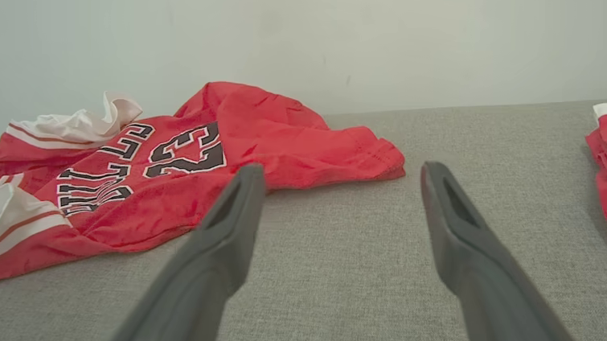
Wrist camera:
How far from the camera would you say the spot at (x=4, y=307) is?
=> Maybe 28.7 centimetres.
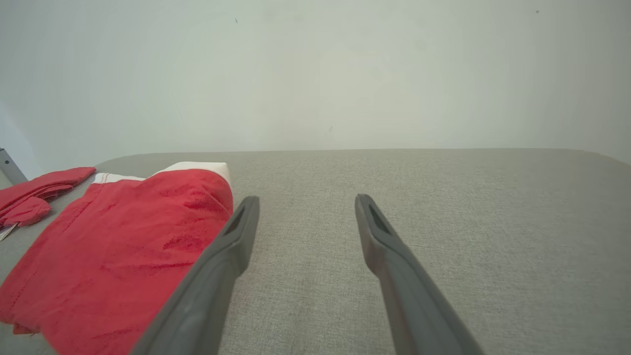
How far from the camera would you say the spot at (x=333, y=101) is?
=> Maybe 55.6 centimetres.
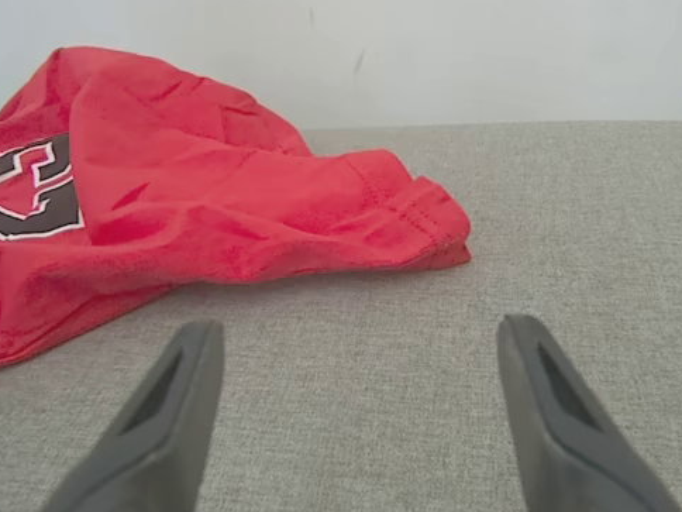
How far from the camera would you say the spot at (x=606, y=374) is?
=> Maybe 20.2 centimetres.
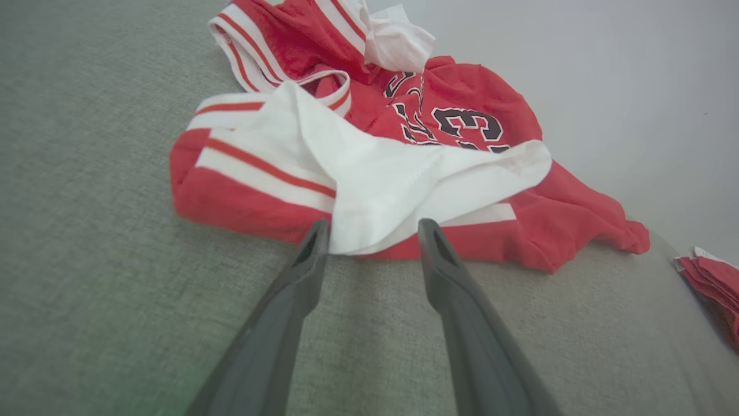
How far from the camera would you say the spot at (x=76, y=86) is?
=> Maybe 12.4 centimetres.
